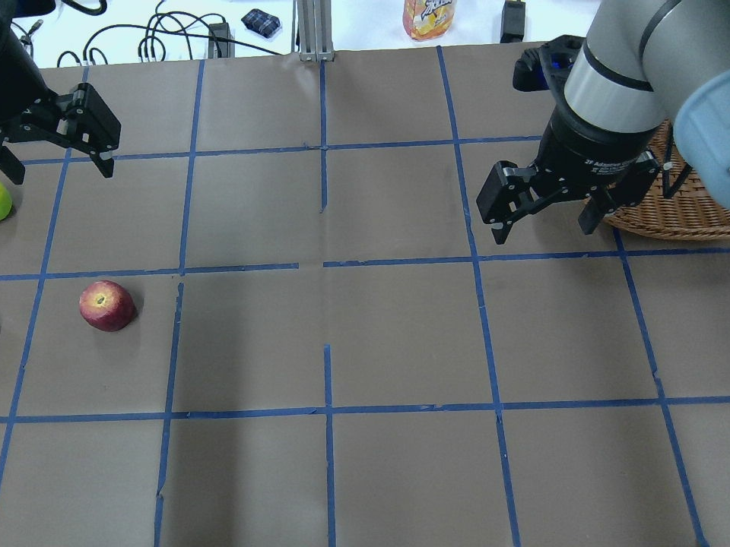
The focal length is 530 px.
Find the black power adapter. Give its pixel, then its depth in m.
(512, 18), 1.158 m
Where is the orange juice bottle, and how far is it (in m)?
(421, 18), 1.141 m
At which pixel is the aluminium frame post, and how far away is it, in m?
(313, 17), 0.975 m
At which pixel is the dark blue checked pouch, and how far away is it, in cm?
(264, 23), 120.8 cm
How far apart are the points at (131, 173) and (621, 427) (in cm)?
90.4
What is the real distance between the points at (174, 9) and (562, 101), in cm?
112.7
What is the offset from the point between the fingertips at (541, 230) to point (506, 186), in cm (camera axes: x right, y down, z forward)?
-6.9, -3.1, -9.0
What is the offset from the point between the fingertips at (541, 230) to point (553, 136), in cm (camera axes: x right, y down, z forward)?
-4.4, -6.6, -12.5
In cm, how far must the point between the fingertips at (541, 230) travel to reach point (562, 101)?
17.6
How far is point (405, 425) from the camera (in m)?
0.770
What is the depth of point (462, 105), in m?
1.003
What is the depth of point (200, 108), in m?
1.039
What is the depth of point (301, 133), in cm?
99.6
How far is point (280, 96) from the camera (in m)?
1.038
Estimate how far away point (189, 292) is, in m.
0.876
